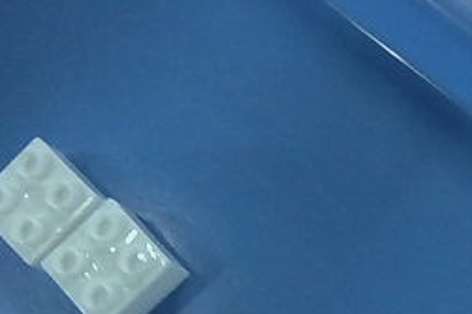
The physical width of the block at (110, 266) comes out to 36 mm.
